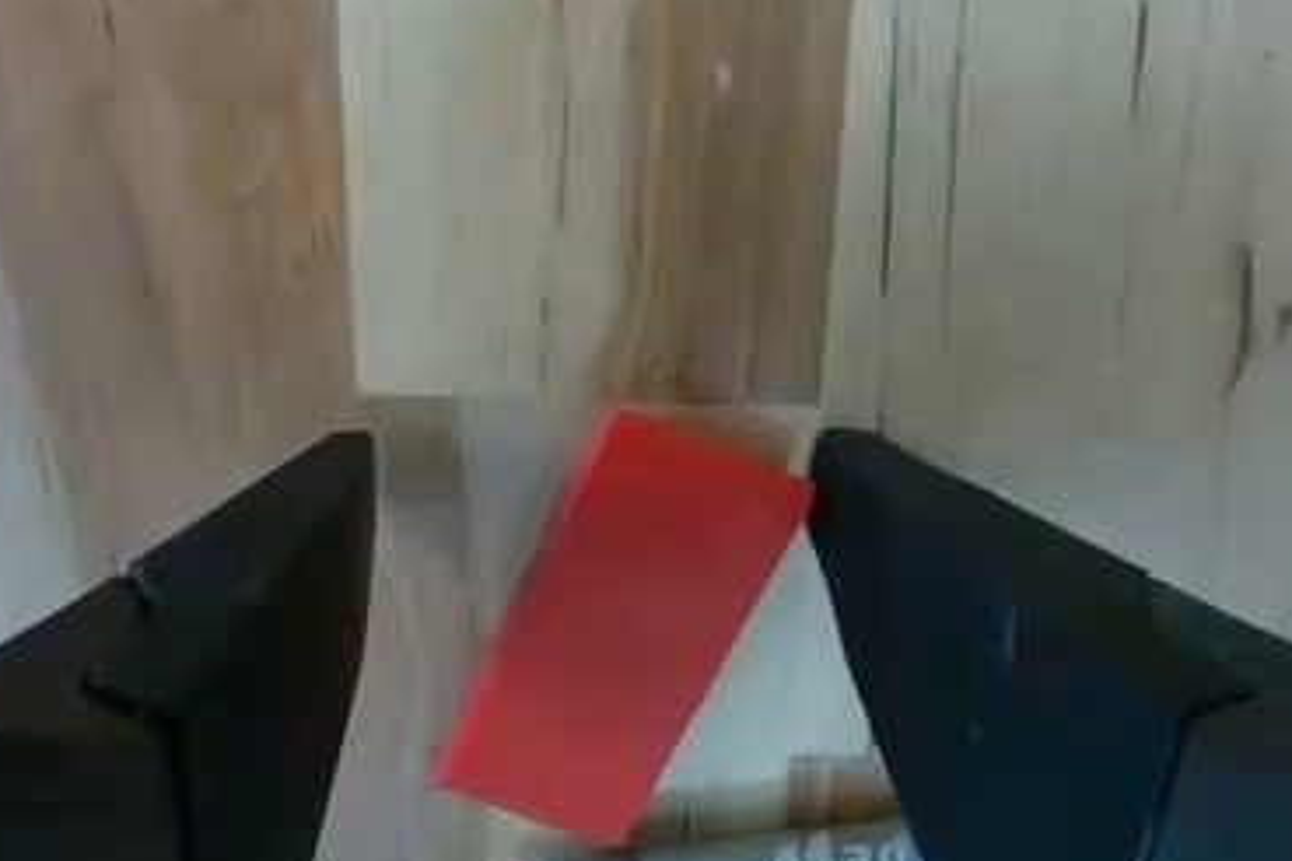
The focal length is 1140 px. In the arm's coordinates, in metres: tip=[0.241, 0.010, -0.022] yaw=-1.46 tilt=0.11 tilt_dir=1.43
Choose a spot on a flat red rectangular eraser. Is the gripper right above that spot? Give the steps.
Flat red rectangular eraser: pixel (621, 617)
Where the gripper would land: (621, 491)
Error right in the image ≈ 0.000 m
Error up in the image ≈ -0.006 m
Image right, in the arm's axes = (cos(yaw), sin(yaw)) = (cos(-1.46), sin(-1.46)) = (0.111, -0.994)
Image up, in the arm's axes = (-sin(yaw), cos(yaw)) = (0.994, 0.111)
Move = error right × image right + error up × image up = 0.000 × (0.111, -0.994) + (-0.006) × (0.994, 0.111) = (-0.006, -0.001) m
Target = tip + move = (0.241, 0.010) + (-0.006, -0.001) = (0.235, 0.009) m
Length of the move = √((-0.006)² + (-0.001)²) = 0.006 m
Lined up (within 0.02 m)? 0.006 < 0.02, so yes
